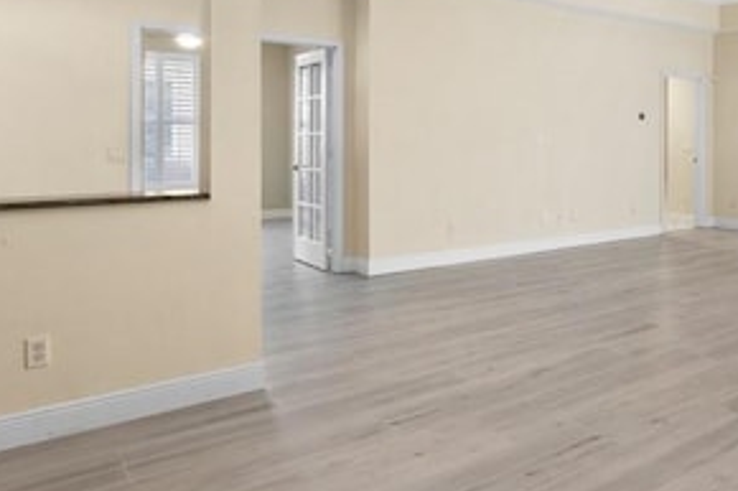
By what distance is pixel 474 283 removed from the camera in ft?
18.7

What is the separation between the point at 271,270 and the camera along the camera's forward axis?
21.9 feet

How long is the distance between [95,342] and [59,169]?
1.99 meters

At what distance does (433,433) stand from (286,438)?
2.00 ft

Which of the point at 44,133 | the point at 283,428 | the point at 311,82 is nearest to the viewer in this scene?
the point at 283,428

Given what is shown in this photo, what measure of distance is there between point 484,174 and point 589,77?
1892mm

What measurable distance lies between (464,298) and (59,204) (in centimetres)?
289

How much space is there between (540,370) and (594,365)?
1.00 ft

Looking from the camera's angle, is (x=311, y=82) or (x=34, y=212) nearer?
(x=34, y=212)

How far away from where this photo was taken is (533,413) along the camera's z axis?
3072mm

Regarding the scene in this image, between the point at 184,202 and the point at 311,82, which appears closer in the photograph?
the point at 184,202

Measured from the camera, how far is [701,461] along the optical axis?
2.51 meters

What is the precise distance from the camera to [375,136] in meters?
6.07

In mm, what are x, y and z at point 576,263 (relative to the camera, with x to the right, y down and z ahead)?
(2055, 179, 6369)

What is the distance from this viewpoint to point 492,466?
104 inches

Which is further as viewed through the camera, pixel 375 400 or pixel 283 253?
pixel 283 253

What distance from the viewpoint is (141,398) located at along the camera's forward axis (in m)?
3.44

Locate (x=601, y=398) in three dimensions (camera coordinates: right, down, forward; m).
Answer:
(1.13, 0.72, 3.17)

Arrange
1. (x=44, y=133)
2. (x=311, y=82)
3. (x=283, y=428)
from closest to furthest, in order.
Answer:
(x=283, y=428) → (x=44, y=133) → (x=311, y=82)

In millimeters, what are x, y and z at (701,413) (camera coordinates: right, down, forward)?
(1503, 760, 2904)

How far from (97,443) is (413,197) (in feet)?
12.1

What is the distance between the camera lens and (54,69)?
477 centimetres

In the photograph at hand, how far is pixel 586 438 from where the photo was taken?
278 cm
